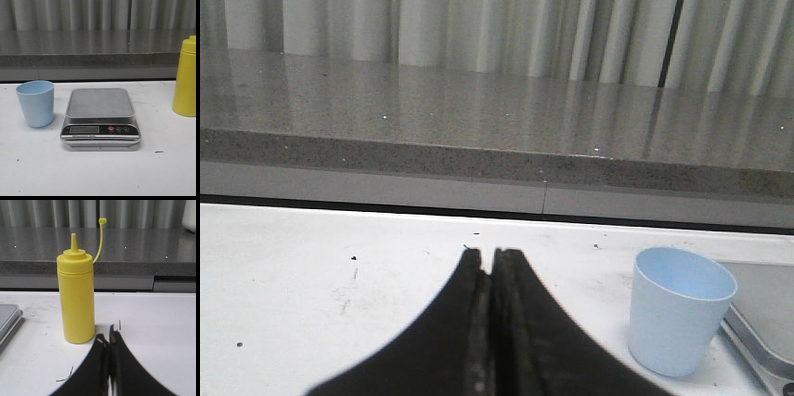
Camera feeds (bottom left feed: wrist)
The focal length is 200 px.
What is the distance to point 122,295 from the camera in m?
0.583

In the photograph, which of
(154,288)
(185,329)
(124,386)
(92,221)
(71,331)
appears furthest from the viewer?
(92,221)

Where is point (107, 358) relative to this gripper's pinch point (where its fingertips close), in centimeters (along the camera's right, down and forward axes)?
(-0.3, -0.3, -2.8)

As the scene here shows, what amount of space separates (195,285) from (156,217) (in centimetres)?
67.8

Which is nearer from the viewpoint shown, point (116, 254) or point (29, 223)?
point (116, 254)

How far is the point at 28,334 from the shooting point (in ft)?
1.397

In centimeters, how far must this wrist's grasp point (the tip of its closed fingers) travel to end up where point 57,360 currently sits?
26.6

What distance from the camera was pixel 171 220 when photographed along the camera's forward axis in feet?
3.585

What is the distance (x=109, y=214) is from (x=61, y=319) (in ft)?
2.676

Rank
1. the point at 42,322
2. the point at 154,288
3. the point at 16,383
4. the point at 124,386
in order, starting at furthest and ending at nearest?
the point at 154,288 > the point at 42,322 > the point at 16,383 > the point at 124,386

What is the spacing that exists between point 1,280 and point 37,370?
0.366 m

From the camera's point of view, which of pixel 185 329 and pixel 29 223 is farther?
pixel 29 223

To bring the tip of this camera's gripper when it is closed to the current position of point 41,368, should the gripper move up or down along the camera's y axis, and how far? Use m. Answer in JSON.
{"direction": "down", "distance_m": 0.088}

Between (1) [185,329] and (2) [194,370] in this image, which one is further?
(1) [185,329]

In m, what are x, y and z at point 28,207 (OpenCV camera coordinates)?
(-0.383, -0.499, 1.126)

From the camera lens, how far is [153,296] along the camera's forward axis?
1.876 feet

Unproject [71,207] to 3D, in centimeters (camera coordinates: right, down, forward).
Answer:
(-14.3, -48.4, 107.8)

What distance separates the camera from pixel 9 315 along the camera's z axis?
422mm

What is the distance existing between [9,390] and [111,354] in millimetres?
278

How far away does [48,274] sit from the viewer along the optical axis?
0.575m

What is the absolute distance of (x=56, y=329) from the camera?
1.447ft

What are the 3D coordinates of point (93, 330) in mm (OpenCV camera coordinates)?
(-9, 64, 397)

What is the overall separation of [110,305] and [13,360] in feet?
0.868

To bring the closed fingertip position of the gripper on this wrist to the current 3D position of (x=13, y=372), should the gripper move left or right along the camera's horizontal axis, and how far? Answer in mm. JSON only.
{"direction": "left", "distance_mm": 144}

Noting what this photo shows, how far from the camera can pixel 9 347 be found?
39.1 cm

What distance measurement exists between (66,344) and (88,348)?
0.046 metres

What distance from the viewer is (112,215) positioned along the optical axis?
1105mm
